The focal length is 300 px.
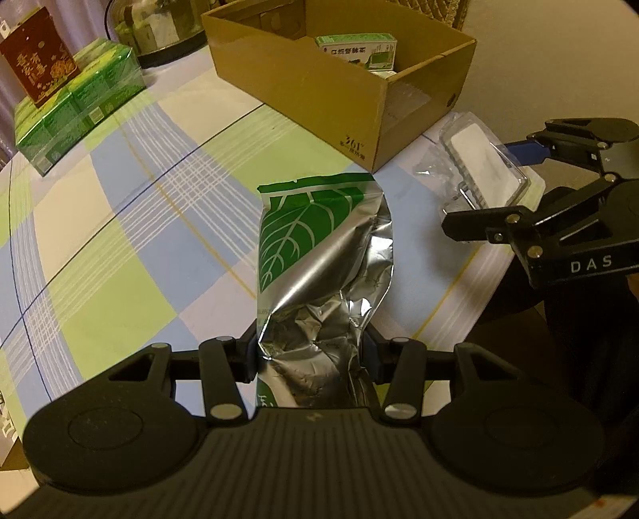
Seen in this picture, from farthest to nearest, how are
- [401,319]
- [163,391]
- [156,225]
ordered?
1. [156,225]
2. [401,319]
3. [163,391]

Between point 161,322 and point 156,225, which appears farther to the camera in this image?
point 156,225

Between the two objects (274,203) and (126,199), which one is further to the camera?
(126,199)

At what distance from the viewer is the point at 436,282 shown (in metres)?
0.275

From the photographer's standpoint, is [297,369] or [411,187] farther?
[411,187]

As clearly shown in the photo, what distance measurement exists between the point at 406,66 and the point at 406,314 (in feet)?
1.229

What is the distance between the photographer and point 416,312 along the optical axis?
0.863 feet

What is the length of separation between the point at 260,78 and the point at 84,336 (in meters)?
0.386

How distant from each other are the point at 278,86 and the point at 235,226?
0.185 meters

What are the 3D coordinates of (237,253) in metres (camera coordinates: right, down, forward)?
(-0.076, -0.001, 0.291)

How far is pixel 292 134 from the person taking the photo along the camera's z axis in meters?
0.359

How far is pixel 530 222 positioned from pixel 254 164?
300 millimetres

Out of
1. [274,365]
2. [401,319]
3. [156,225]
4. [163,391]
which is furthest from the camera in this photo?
[156,225]

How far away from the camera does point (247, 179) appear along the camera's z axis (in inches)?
12.98

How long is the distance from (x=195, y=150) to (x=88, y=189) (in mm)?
179

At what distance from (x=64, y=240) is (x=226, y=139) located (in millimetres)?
269

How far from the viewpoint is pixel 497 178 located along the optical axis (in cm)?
15.7

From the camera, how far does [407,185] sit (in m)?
0.321

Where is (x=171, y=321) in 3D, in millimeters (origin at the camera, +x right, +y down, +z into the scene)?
(-139, 66, 262)

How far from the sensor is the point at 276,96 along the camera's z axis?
348mm

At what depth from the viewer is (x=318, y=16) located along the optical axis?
1.377ft

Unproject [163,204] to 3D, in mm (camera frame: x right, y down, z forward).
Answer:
(-179, -59, 320)

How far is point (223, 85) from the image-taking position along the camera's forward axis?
1.358 ft
